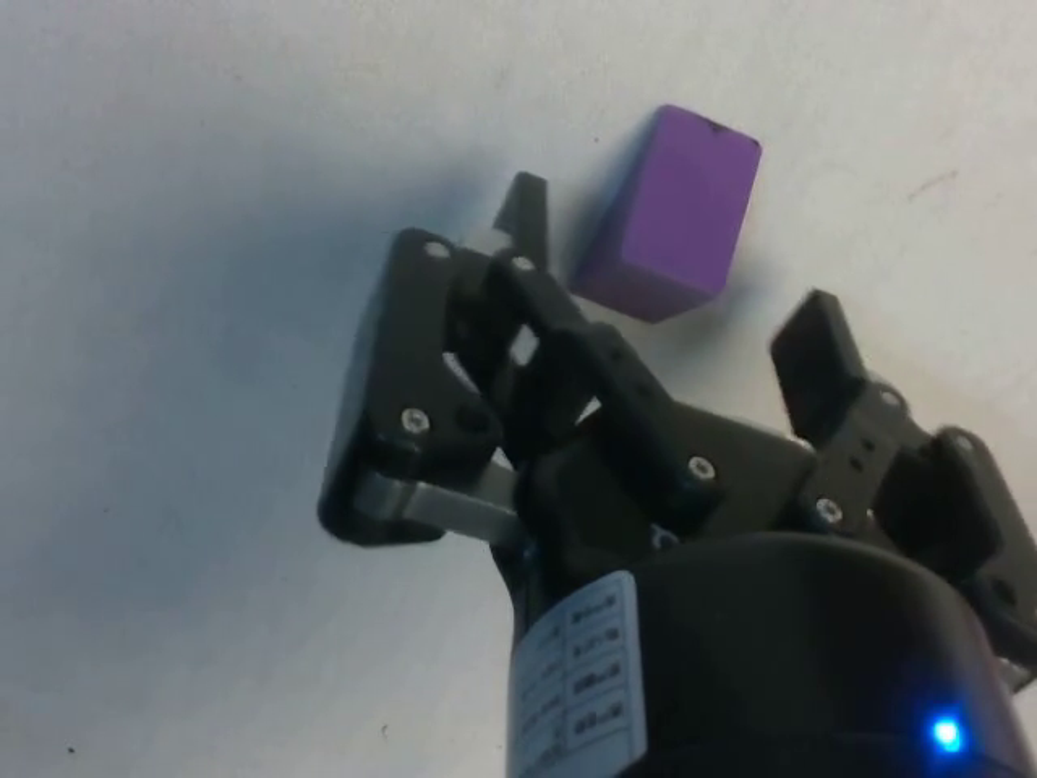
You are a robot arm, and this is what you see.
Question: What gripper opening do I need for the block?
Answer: ~1.3 inches.

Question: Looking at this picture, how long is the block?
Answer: ~2.2 inches.

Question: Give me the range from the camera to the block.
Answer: ~9.6 inches.

